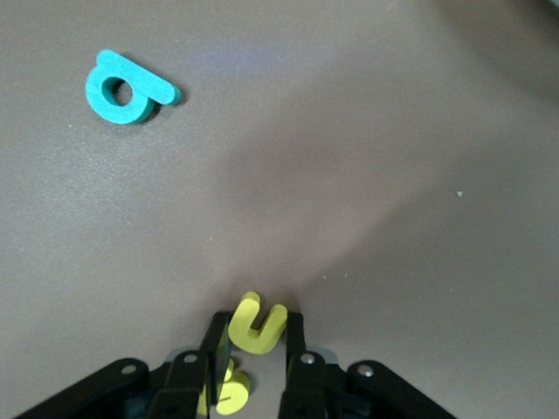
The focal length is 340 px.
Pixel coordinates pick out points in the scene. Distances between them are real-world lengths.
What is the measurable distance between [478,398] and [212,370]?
0.133m

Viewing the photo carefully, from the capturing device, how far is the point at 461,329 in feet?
0.517

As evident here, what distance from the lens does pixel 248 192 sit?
145mm

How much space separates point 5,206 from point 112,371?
3.63 inches

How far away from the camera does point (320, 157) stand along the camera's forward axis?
5.60 inches

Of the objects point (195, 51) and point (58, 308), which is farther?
point (58, 308)

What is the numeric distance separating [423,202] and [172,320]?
125mm

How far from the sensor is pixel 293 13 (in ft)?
0.431

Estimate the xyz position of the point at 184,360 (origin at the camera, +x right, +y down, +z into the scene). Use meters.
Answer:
(-0.033, 0.052, 0.116)

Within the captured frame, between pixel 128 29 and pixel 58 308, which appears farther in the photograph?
pixel 58 308

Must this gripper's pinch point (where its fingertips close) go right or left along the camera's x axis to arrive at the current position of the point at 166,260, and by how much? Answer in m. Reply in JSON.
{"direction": "left", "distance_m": 0.041}

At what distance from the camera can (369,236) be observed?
149mm

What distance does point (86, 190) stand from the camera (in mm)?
144

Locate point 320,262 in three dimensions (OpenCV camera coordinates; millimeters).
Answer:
(17, 23, 151)

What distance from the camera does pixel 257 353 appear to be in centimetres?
14.8

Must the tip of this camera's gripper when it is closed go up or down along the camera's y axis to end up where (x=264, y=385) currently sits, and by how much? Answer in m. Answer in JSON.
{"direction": "down", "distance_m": 0.025}

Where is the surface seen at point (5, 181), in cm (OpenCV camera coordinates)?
(-11.8, -1.3, 14.3)

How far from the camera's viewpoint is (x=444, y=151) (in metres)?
0.142

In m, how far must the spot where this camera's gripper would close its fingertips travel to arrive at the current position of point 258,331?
0.012

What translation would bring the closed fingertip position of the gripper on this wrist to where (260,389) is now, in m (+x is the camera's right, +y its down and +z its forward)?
(0.001, 0.027, -0.001)

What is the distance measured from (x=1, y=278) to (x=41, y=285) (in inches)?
0.70

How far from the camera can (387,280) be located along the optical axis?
0.153 metres

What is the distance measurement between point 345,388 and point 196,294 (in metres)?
0.077

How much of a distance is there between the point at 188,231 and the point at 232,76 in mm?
68
